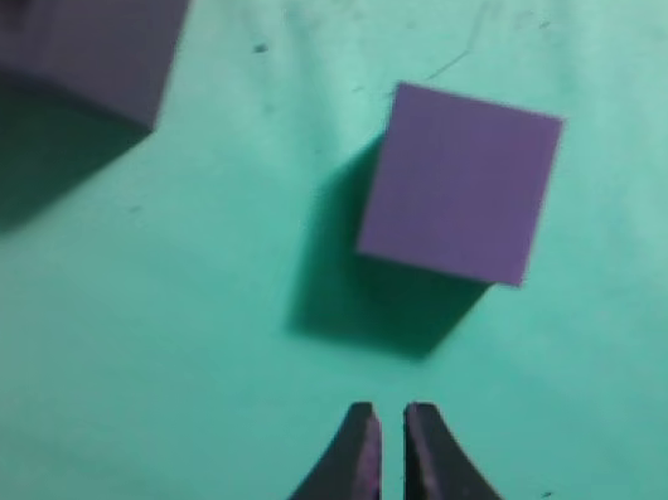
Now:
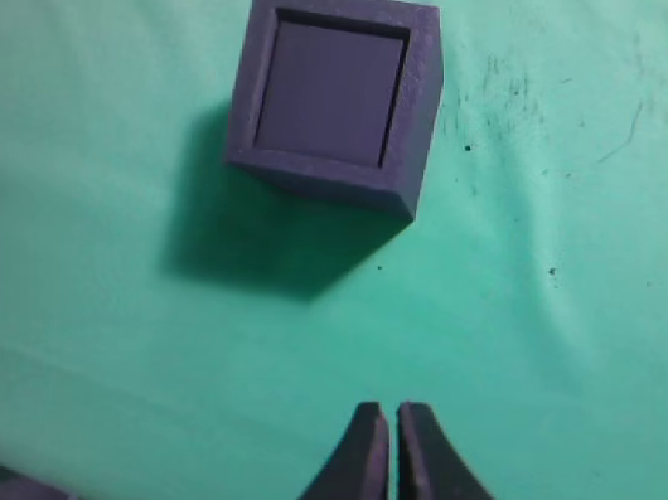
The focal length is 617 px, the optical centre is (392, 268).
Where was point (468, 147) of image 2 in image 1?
[261, 48]
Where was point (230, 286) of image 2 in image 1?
out of view
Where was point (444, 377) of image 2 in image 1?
[223, 352]
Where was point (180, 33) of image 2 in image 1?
out of view
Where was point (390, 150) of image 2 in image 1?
[75, 30]
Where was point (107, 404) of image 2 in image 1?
out of view
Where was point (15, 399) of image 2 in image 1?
out of view
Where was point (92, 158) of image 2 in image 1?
out of view
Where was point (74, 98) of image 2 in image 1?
out of view
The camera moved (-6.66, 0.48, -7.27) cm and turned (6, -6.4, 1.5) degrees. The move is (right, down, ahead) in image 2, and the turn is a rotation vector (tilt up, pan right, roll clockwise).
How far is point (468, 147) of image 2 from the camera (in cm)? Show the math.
Match in image 1: (261, 48)
Lens distortion: small
Without the rotation = (261, 48) rotated by (-6, 6.4, -1.5) degrees = (330, 124)
Parallax in x = 330 − 468 = -138 px
Pixels from centre = 330 − 392 = -62 px
Depth = (focal length × move right − pixels from centre × move ahead) / parallax = (617 × (-6.66) − (-62) × (-7.27)) / (-138) = (-4109.22 − 450.74) / (-138) = -4559.96 / (-138) = 33.0 cm
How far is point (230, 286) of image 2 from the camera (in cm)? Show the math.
Match in image 1: out of view, so can't triangulate
Depth by eye ≈ 34.4 cm
